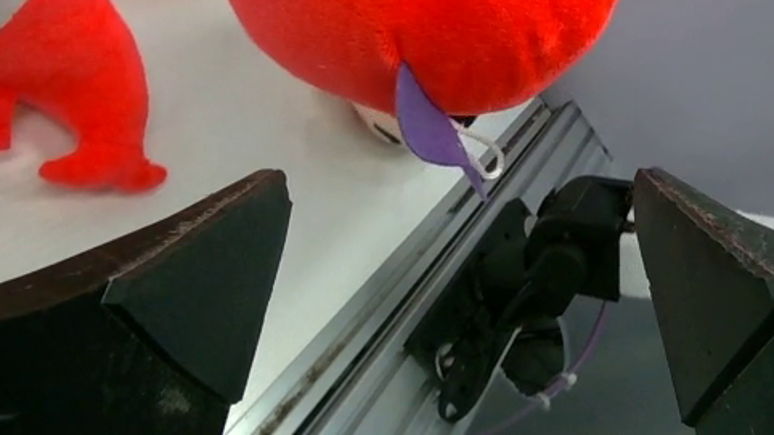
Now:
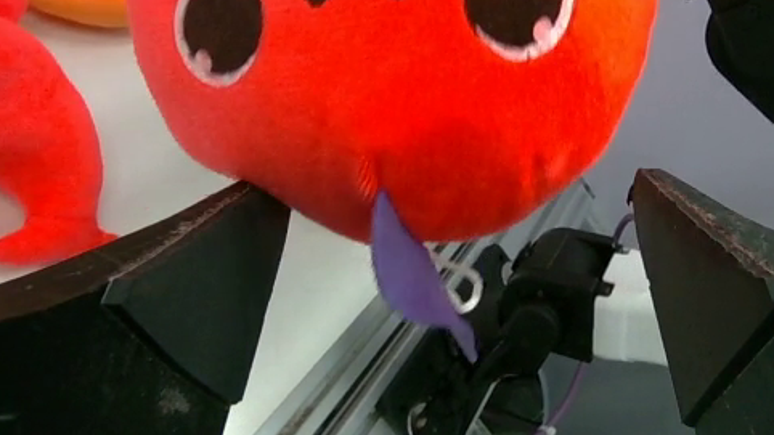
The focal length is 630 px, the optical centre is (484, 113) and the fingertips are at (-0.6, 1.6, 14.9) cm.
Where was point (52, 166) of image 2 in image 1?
[102, 92]
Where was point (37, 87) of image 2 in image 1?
[89, 14]
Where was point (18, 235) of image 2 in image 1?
[72, 158]
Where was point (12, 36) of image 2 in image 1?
out of view
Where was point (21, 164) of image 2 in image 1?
[74, 90]
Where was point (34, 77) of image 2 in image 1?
[86, 5]
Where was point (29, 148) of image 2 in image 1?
[81, 73]
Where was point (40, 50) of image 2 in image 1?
out of view
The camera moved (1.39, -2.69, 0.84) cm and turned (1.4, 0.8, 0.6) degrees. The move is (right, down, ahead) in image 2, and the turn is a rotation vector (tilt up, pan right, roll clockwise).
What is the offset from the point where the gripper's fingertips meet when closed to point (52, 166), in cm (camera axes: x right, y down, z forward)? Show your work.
In image 1: (102, 92)
Lens distortion: small
Without the rotation = (102, 92) rotated by (-1.4, -0.8, -0.6) degrees = (90, 111)
Parallax in y = 111 − 166 = -55 px
Pixels from centre = 111 − 113 = -2 px
Depth = (focal length × move down − pixels from centre × move ahead) ÷ parallax = (630 × (-2.69) − (-2) × 0.84) ÷ (-55) = (-1694.7 − (-1.68)) ÷ (-55) = -1693.02 ÷ (-55) = 30.8 cm
Right of the camera ≈ -21.5 cm
Down from the camera ≈ 2.6 cm
From the fingertips = (right, down, depth) − fingertips = (-21.5, 2.6, 30.8) − (-0.6, 1.6, 14.9) = (-20.9, 1.0, 15.9) cm
Between the fingers? no
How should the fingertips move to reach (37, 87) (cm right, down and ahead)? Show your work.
In image 1: (89, 14)
Lens distortion: small
Without the rotation = (89, 14) rotated by (-1.4, -0.8, -0.6) degrees = (77, 33)
Parallax in y = 33 − 87 = -54 px
Pixels from centre = 33 − 113 = -80 px
Depth = (focal length × move down − pixels from centre × move ahead) ÷ parallax = (630 × (-2.69) − (-80) × 0.84) ÷ (-54) = (-1694.7 − (-67.2)) ÷ (-54) = -1627.5 ÷ (-54) = 30.1 cm
Right of the camera ≈ -21.7 cm
Down from the camera ≈ -1.2 cm
From the fingertips = (right, down, depth) − fingertips = (-21.7, -1.2, 30.1) − (-0.6, 1.6, 14.9) = (-21.1, -2.8, 15.2) cm
Between the fingers? no
